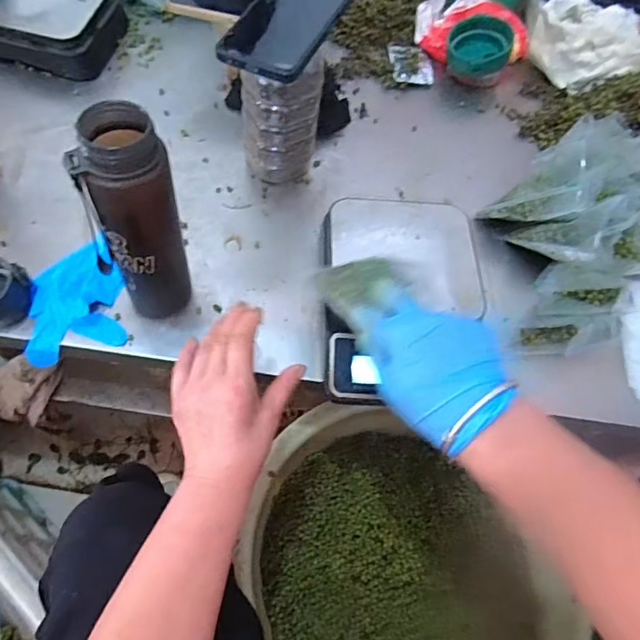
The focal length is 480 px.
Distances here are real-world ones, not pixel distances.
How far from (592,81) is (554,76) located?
51 mm

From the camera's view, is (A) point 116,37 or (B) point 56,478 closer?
(A) point 116,37

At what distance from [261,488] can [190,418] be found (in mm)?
188

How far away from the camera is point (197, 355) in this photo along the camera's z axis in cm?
38.6

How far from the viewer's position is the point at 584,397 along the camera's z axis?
48.7 centimetres

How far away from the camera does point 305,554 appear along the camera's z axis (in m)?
0.526

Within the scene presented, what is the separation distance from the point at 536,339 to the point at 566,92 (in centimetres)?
40.6

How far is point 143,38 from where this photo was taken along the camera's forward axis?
27.76 inches

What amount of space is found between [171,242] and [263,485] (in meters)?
0.279

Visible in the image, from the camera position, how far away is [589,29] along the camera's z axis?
2.279 ft

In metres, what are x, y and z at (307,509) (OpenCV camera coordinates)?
(-0.015, 0.223, 0.553)

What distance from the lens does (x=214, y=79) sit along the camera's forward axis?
0.673 meters

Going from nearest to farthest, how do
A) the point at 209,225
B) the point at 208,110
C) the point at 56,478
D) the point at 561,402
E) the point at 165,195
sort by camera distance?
1. the point at 165,195
2. the point at 561,402
3. the point at 209,225
4. the point at 208,110
5. the point at 56,478

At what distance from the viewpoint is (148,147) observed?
0.340 m

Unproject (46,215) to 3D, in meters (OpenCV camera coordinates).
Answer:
(-0.312, -0.119, 0.534)

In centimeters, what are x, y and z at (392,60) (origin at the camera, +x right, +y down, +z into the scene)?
(9.9, -36.3, 70.8)

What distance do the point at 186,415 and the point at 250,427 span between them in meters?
0.054

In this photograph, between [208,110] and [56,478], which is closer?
[208,110]

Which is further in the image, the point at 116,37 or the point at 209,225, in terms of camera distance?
the point at 116,37

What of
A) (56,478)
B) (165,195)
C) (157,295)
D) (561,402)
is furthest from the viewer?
(56,478)

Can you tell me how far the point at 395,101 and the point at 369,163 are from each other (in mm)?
128

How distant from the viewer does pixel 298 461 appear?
23.23 inches

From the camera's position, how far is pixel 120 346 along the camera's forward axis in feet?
1.490
